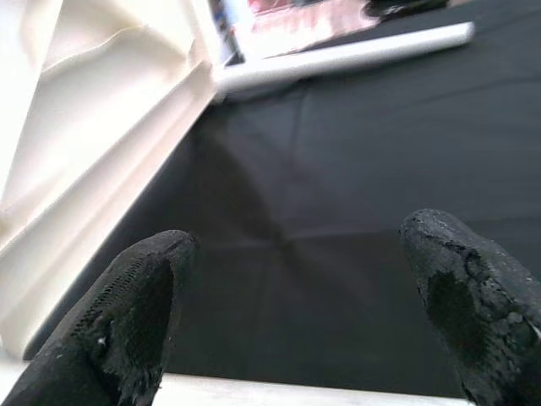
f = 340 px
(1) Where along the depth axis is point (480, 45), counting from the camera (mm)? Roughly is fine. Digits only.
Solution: 408
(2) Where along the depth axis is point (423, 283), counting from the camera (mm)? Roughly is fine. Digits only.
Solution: 87
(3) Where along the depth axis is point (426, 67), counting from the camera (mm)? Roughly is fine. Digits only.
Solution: 410
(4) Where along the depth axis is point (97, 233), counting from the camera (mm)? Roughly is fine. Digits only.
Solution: 296
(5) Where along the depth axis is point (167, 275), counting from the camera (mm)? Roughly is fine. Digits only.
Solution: 78
